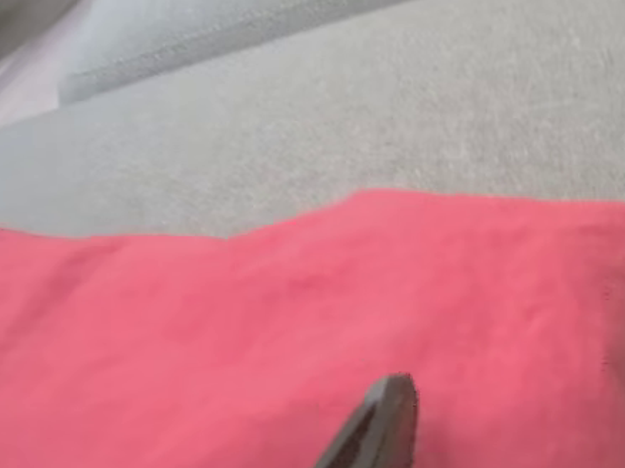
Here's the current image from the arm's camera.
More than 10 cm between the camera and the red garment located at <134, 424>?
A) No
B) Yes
B
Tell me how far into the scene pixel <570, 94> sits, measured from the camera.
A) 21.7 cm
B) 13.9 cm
A
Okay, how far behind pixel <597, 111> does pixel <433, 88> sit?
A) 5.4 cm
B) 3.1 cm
A
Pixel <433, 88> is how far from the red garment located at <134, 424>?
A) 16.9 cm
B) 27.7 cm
A
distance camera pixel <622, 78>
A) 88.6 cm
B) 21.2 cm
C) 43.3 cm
B
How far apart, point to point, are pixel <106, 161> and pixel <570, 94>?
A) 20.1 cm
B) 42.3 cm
A
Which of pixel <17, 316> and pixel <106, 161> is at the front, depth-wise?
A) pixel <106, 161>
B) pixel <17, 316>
B
